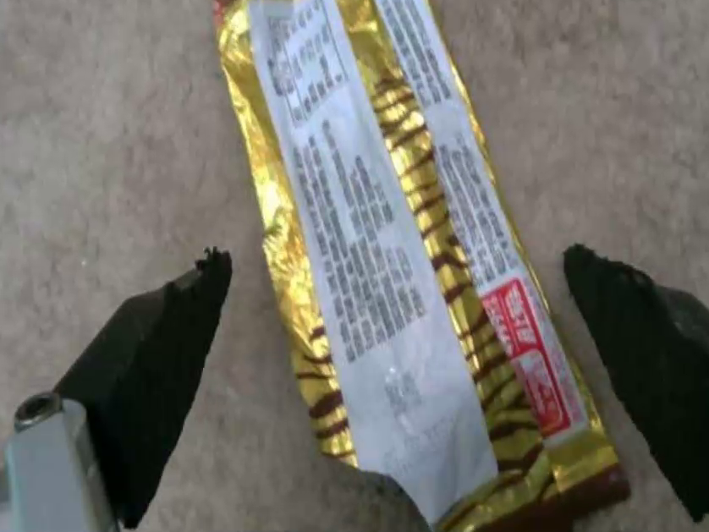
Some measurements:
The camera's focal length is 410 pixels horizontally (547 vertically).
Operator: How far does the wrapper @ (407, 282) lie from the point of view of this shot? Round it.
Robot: 12 cm.
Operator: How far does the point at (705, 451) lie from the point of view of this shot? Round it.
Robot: 8 cm.
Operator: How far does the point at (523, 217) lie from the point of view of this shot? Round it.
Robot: 12 cm.
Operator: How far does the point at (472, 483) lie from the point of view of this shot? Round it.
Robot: 11 cm.
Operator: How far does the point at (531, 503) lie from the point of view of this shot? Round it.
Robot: 11 cm.
